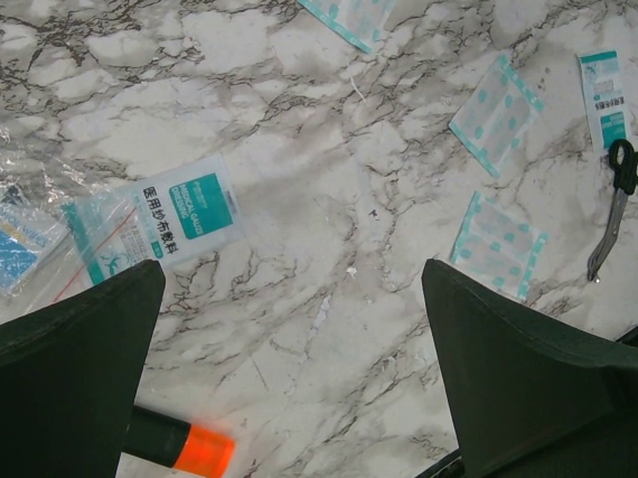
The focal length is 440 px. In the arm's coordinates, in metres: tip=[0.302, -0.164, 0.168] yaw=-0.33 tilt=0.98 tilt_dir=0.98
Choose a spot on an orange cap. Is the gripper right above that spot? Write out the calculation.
Orange cap: at (205, 456)
Spot straight below the gripper: (219, 256)
Error right in the image: about -0.009 m
Error up in the image: about -0.125 m
Image right, in the arm's axes = (cos(yaw), sin(yaw)) = (cos(-0.33), sin(-0.33)) = (0.946, -0.324)
Image up, in the arm's axes = (-sin(yaw), cos(yaw)) = (0.324, 0.946)
Move = error right * image right + error up * image up = -0.009 * (0.946, -0.324) + (-0.125) * (0.324, 0.946) = (-0.049, -0.115) m
New position = tip + move = (0.302, -0.164) + (-0.049, -0.115) = (0.253, -0.279) m
Length of the move = sqrt((-0.049)^2 + (-0.115)^2) = 0.125 m
Lined up (within 0.02 m)? 0.125 >= 0.02, so no
